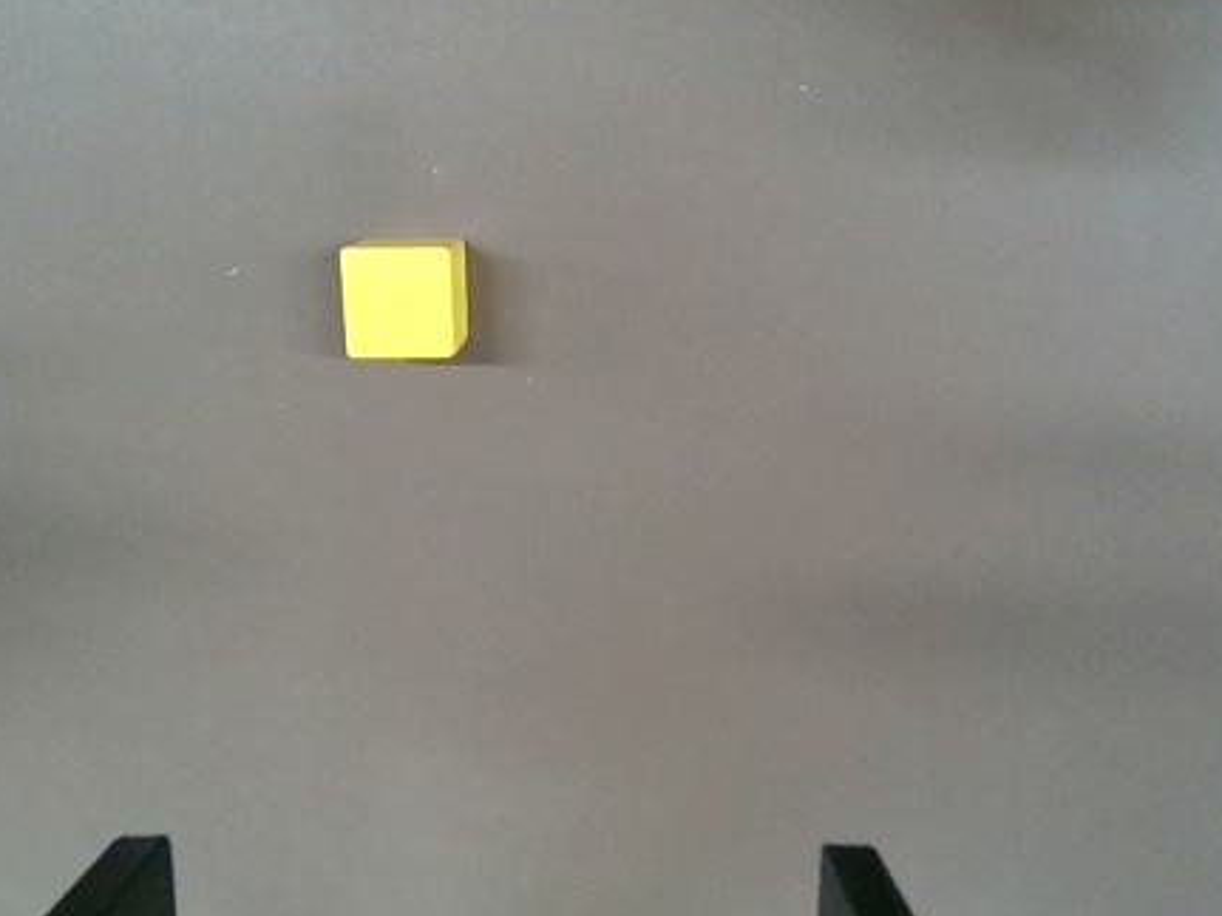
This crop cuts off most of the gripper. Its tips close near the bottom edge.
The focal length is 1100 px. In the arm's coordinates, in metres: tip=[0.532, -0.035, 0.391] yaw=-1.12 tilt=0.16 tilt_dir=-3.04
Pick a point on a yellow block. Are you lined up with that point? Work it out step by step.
Yellow block: pixel (398, 285)
Going straight down, the gripper lands at: (594, 382)
Gap right in the picture ≈ -0.086 m
Gap up in the picture ≈ 0.053 m
Picture right, in the arm's axes = (cos(yaw), sin(yaw)) = (cos(-1.12), sin(-1.12)) = (0.436, -0.900)
Picture up, in the arm's axes = (-sin(yaw), cos(yaw)) = (0.900, 0.436)
Move = gap right × picture right + gap up × picture up = -0.086 × (0.436, -0.900) + 0.053 × (0.900, 0.436) = (0.010, 0.101) m
New position = tip + move = (0.532, -0.035) + (0.010, 0.101) = (0.542, 0.066) m
Distance to move = √(0.010² + 0.101²) = 0.101 m
Lined up (within 0.02 m)? 0.101 ≥ 0.02, so no
